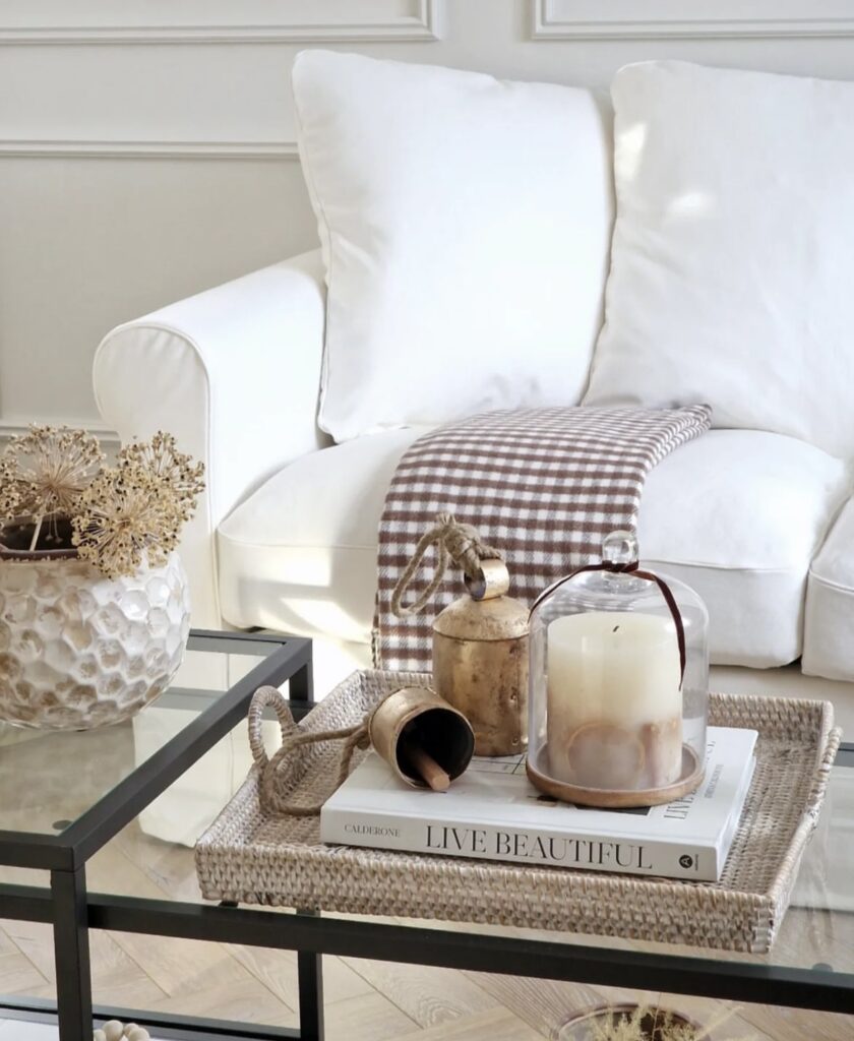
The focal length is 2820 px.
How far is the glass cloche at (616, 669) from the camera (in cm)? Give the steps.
Edges: (621, 530), (614, 808)
Physical size ≈ 20.2 cm
Apparent size = √((621 − 614)² + (808 − 530)²) = 278 px
Distance = focal length × physical size ÷ apparent size = 2820 × 20.2 ÷ 278 = 204.9 cm
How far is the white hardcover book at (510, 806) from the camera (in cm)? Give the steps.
Edges: (342, 784), (743, 815)
Physical size ≈ 28.9 cm
Apparent size = √((743 − 342)² + (815 − 784)²) = 402 px
Distance = focal length × physical size ÷ apparent size = 2820 × 28.9 ÷ 402 = 202.7 cm
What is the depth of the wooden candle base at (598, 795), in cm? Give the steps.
Edges: (527, 780), (705, 769)
Physical size ≈ 12.9 cm
Apparent size = √((705 − 527)² + (780 − 769)²) = 178 px
Distance = focal length × physical size ÷ apparent size = 2820 × 12.9 ÷ 178 = 204.4 cm
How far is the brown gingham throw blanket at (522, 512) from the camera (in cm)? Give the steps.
Edges: (373, 620), (708, 408)
Physical size ≈ 42.2 cm
Apparent size = √((708 − 373)² + (620 − 408)²) = 396 px
Distance = focal length × physical size ÷ apparent size = 2820 × 42.2 ÷ 396 = 300.5 cm
